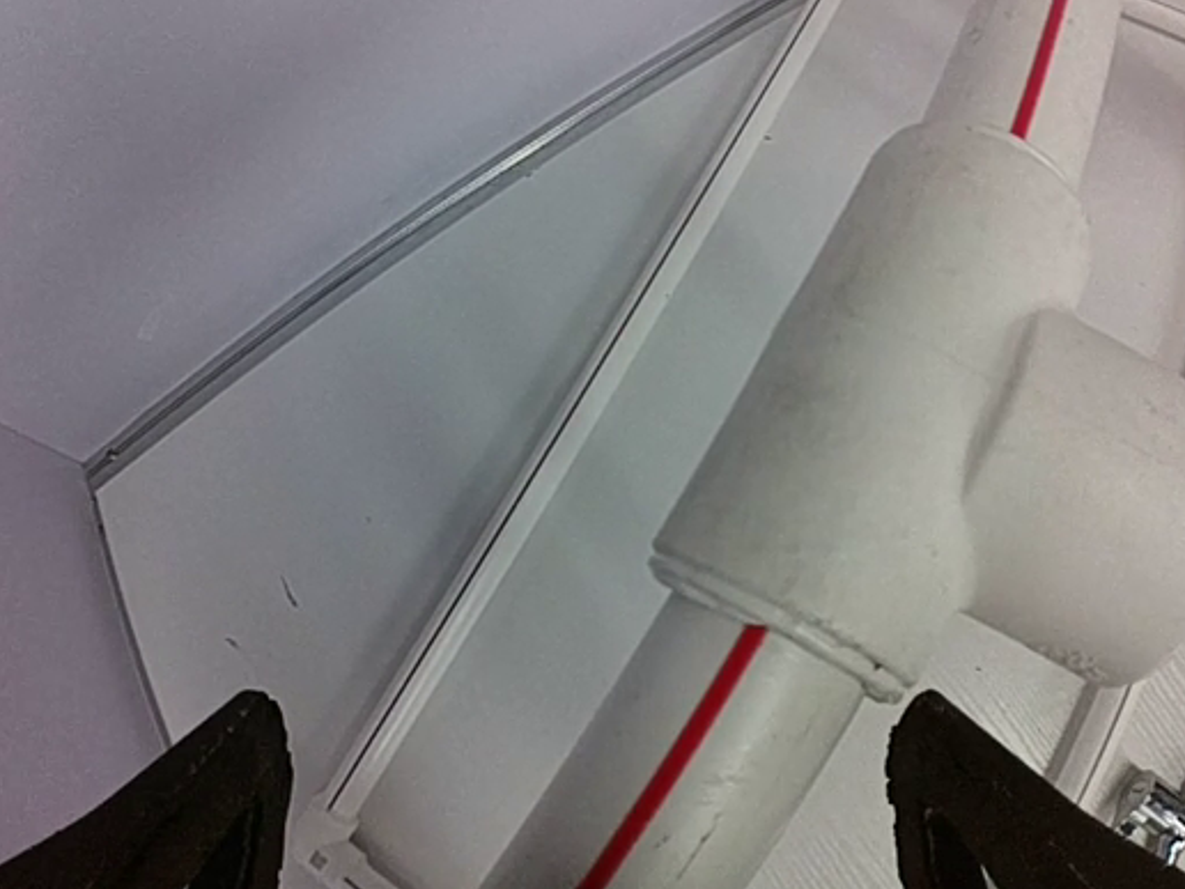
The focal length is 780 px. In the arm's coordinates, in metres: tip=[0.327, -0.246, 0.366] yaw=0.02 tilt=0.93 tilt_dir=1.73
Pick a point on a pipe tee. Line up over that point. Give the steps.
Pipe tee: at (963, 469)
Where the gripper would land: (600, 735)
Offset right in the image ~ 0.042 m
Offset up in the image ~ 0.024 m
Image right, in the arm's axes = (cos(yaw), sin(yaw)) = (cos(0.02), sin(0.02)) = (1.000, 0.020)
Image up, in the arm's axes = (-sin(yaw), cos(yaw)) = (-0.020, 1.000)
Move = offset right * image right + offset up * image up = 0.042 * (1.000, 0.020) + 0.024 * (-0.020, 1.000) = (0.042, 0.025) m
Target = tip + move = (0.327, -0.246) + (0.042, 0.025) = (0.369, -0.221) m
Distance to move = sqrt(0.042**2 + 0.025**2) = 0.049 m
Lined up before moving (within 0.02 m)? 0.049 >= 0.02, so no
